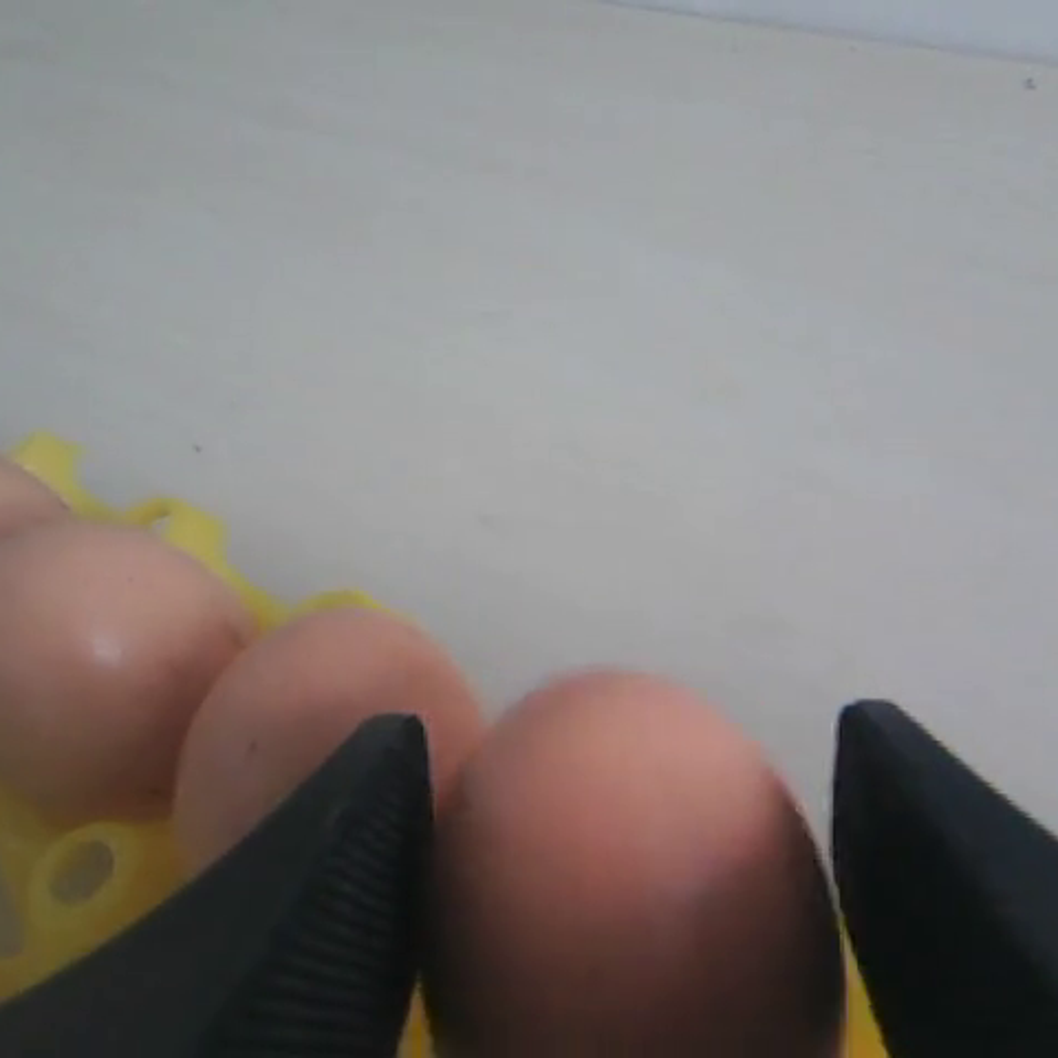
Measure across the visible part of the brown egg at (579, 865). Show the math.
Physical size ≈ 3.8 cm
Edges: (435, 865), (821, 865)
Size in the image = 821 - 435 = 386 px
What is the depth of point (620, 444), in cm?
25.3
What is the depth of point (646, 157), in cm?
32.2
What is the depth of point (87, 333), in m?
0.315
